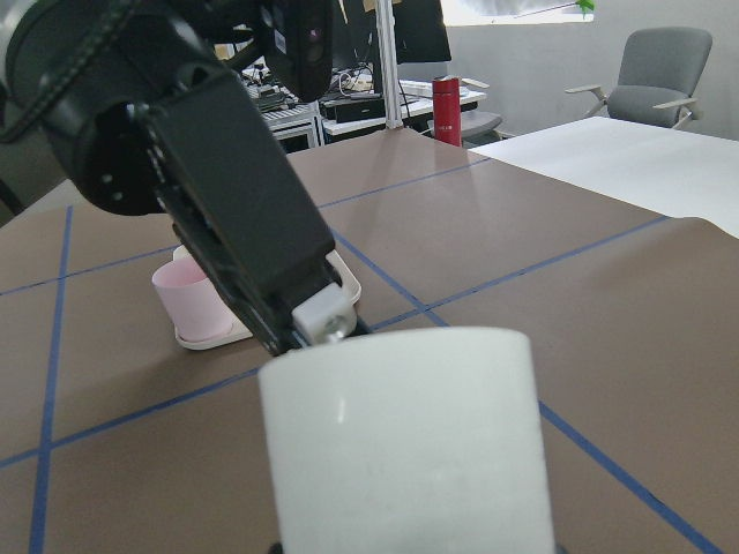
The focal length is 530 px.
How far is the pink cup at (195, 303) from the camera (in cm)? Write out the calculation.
Actual span ≈ 9.8 cm
Opposite edges: (174, 261), (212, 337)
Apparent span = √((212 - 174)² + (337 - 261)²) = 85 px
Distance from the camera = focal length · actual span / apparent span = 530 · 9.8 / 85 = 61.1 cm
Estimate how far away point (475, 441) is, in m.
0.112
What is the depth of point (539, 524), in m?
0.119
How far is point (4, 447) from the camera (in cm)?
49.2
